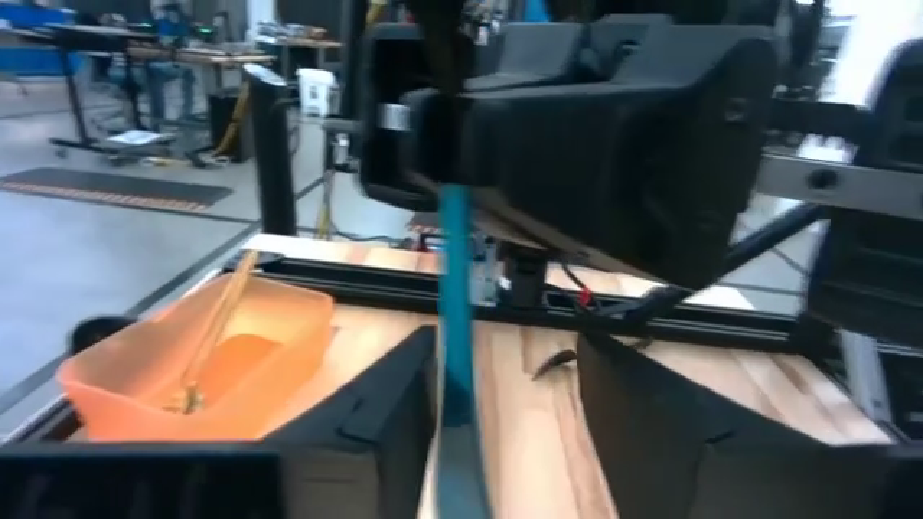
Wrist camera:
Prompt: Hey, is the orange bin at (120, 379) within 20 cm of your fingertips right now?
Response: No

